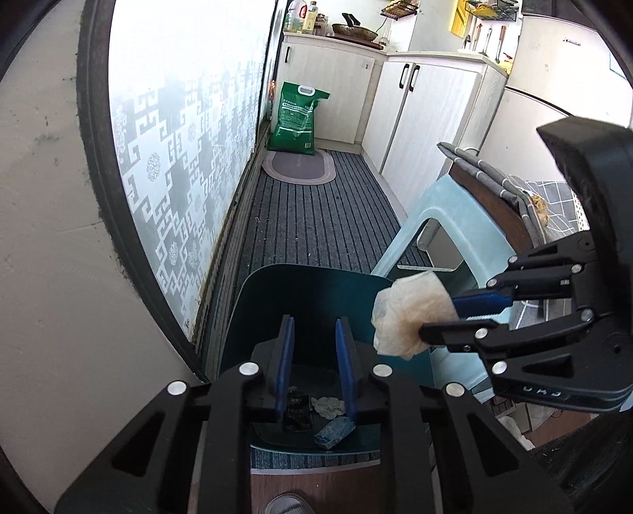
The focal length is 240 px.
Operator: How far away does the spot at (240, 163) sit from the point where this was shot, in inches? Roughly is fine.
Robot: About 27 inches.
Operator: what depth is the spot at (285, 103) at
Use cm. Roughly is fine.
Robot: Around 113 centimetres.
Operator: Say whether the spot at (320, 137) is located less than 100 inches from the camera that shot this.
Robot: Yes.
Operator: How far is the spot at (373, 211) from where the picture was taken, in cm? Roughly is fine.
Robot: The depth is 99 centimetres.
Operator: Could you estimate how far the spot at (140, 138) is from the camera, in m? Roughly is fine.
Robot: Maybe 0.15 metres.
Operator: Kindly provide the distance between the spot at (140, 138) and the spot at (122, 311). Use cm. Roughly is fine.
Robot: It comes to 14 centimetres.
